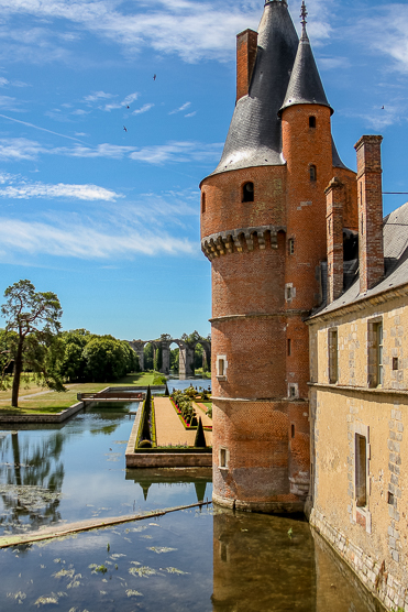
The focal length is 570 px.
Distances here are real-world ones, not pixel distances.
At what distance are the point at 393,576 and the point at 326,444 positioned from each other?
599 cm

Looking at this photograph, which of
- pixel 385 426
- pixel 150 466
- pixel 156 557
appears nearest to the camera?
pixel 385 426

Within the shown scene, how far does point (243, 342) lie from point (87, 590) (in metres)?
10.1

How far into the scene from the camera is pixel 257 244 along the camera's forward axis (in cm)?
2119

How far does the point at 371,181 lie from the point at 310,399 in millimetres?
7728

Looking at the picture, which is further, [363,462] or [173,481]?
[173,481]

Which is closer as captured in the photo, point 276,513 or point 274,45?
point 276,513

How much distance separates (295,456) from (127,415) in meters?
35.6

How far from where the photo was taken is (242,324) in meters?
21.2

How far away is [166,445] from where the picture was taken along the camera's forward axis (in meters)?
29.9

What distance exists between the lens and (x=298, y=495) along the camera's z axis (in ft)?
65.7

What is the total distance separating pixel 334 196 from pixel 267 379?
22.3ft

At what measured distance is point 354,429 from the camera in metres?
14.8

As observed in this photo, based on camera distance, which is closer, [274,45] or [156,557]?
[156,557]

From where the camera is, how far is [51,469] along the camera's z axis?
29017 mm

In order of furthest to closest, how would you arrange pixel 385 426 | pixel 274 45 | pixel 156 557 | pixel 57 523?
pixel 274 45, pixel 57 523, pixel 156 557, pixel 385 426

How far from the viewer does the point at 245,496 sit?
20455 millimetres

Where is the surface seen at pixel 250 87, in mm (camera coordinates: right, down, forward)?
(1895, -8953, 23485)

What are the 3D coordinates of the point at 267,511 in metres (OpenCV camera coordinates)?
(2.21, 7.12, 20.07)

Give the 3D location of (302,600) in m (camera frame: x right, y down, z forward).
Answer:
(2.28, 6.78, 13.37)

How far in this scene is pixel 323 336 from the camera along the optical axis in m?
18.2

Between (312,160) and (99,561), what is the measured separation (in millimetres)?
14974

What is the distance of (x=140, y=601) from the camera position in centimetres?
1326
